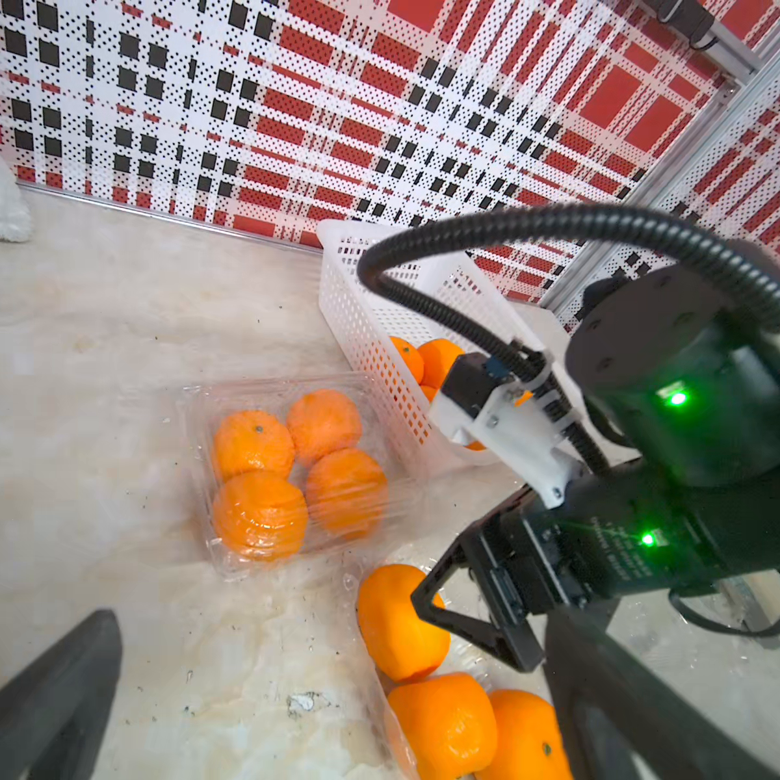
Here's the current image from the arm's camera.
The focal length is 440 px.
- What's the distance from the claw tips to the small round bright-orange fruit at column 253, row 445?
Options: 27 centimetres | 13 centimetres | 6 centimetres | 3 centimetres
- 27 centimetres
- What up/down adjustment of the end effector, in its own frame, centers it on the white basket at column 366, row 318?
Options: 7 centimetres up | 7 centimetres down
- 7 centimetres down
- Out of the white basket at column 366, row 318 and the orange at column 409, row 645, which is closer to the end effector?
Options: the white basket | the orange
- the orange
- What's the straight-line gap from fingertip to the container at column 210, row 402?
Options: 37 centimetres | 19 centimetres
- 37 centimetres
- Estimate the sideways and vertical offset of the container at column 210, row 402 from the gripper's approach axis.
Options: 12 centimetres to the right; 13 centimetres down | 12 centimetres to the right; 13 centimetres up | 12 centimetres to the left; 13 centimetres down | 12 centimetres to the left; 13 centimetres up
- 12 centimetres to the left; 13 centimetres down
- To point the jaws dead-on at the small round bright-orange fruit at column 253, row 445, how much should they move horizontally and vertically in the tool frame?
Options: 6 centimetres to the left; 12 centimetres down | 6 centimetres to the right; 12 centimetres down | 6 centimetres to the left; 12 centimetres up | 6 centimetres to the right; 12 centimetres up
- 6 centimetres to the left; 12 centimetres down
